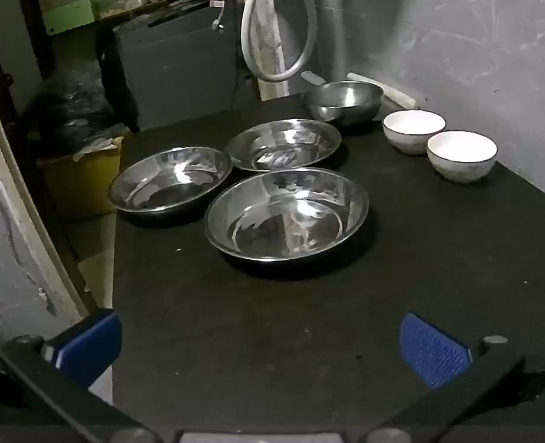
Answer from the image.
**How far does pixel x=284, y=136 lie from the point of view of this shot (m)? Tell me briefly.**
The z-distance from the camera to pixel x=284, y=136 is 0.625 metres.

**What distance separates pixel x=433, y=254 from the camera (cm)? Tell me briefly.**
Measured from the camera, pixel x=433, y=254 is 39.0 centimetres away.

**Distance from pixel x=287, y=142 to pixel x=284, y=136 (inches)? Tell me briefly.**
Taking depth into account, pixel x=284, y=136 and pixel x=287, y=142 are 0.4 inches apart.

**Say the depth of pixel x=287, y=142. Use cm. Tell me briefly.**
The distance from the camera to pixel x=287, y=142 is 62.0 centimetres.

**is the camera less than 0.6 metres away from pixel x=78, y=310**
No

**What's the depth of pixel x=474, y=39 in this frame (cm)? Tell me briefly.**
The distance from the camera to pixel x=474, y=39 is 48.2 centimetres.

